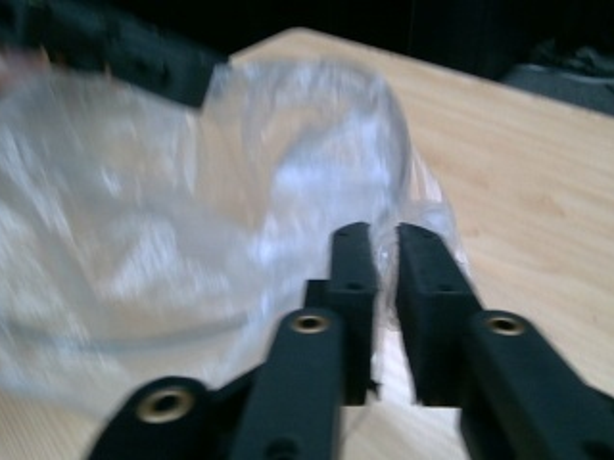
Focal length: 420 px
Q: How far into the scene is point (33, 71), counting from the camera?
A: 20.0cm.
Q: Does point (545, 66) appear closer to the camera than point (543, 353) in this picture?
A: No.
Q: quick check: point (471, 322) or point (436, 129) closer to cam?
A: Point (471, 322).
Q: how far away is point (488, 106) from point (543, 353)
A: 46.5cm.
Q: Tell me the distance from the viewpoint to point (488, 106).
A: 45.8cm.
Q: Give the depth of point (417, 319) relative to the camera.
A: 7.6cm.
